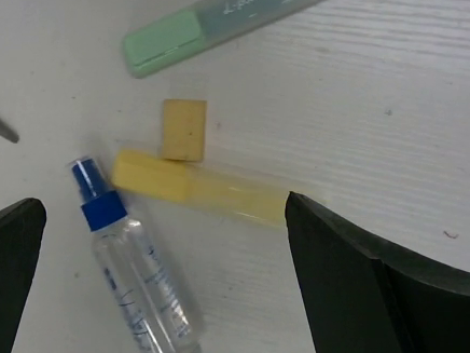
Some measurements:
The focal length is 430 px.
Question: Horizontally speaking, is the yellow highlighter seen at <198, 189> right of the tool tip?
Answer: Yes.

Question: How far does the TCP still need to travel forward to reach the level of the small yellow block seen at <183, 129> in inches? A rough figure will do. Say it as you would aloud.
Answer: Three inches.

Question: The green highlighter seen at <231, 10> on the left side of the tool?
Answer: No.

